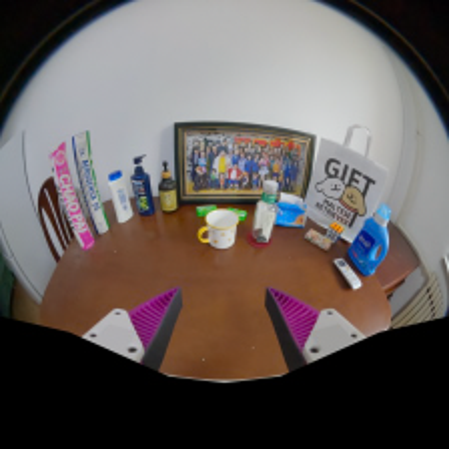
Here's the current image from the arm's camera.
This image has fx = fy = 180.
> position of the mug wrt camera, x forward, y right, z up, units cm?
(50.0, 0.0, -3.4)
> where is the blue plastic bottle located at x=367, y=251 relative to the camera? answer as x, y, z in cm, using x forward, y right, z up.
(42.4, 46.8, -9.2)
